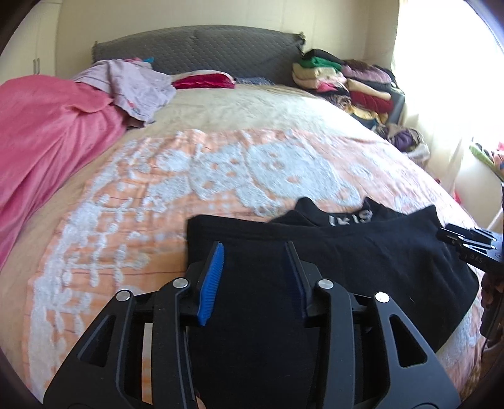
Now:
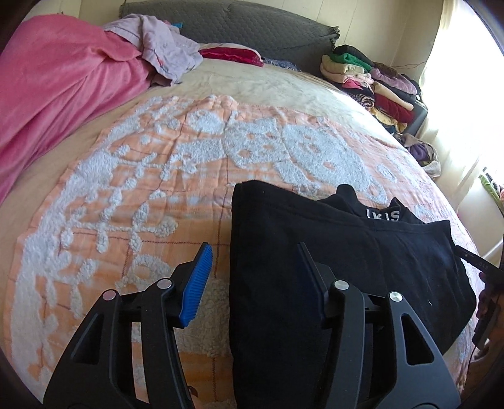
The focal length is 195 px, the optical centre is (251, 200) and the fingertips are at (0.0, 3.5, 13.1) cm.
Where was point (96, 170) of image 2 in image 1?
[84, 219]
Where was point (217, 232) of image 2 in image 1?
[181, 261]
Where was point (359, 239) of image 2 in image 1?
[315, 250]
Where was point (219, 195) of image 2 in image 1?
[182, 229]
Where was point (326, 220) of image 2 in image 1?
[277, 238]
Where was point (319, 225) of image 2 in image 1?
[269, 243]
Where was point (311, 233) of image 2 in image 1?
[259, 252]
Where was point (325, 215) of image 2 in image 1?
[276, 233]
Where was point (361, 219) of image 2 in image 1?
[320, 229]
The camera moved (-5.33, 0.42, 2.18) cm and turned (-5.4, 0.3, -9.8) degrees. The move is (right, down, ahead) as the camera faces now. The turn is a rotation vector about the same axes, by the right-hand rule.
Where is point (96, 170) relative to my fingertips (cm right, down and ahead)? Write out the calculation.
In image 1: (84, 219)
Lens distortion: too large to triangulate
Depth by eye ≈ 18.8 cm
Right of the camera ≈ -19.9 cm
Down from the camera ≈ -3.9 cm
Offset = (right, down, depth) - fingertips = (-19.9, -3.9, 18.8) - (0.0, 3.5, 13.1) = (-19.9, -7.4, 5.7) cm
Between the fingers? no
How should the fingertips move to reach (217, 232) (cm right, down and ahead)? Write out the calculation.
In image 1: (181, 261)
Lens distortion: too large to triangulate
Depth by eye ≈ 17.4 cm
Right of the camera = (x - centre x) · depth / focal length = (217 - 251) · 17.4 / 195 = -3.0 cm
Down from the camera = (y - centre y) · depth / focal length = (232 - 200) · 17.4 / 195 = 2.9 cm
Offset = (right, down, depth) - fingertips = (-3.0, 2.9, 17.4) - (0.0, 3.5, 13.1) = (-3.0, -0.6, 4.3) cm
Between the fingers? no
